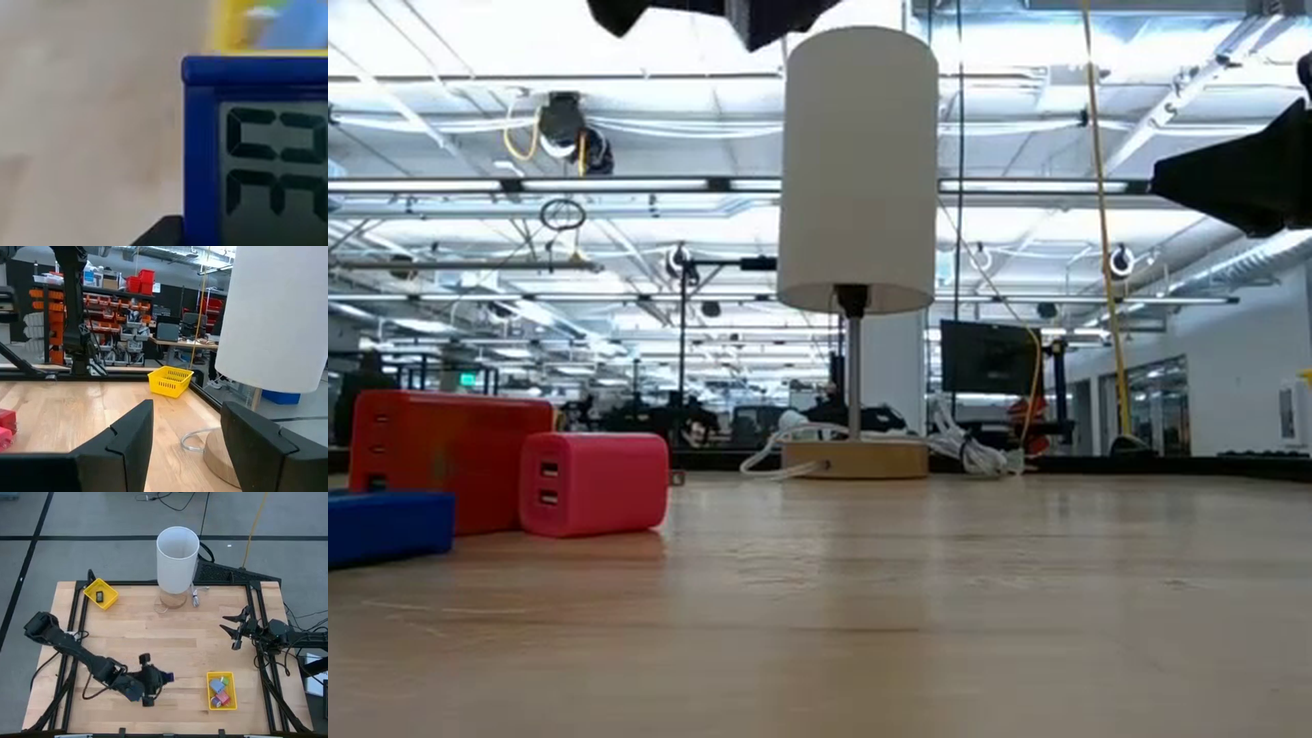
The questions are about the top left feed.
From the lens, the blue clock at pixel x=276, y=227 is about 9.6cm away.
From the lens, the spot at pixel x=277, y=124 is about 9.7cm away.
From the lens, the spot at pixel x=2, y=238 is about 33.3cm away.
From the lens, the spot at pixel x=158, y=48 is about 41.3cm away.
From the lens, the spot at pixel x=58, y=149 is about 36.9cm away.
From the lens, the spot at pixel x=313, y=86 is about 9.6cm away.
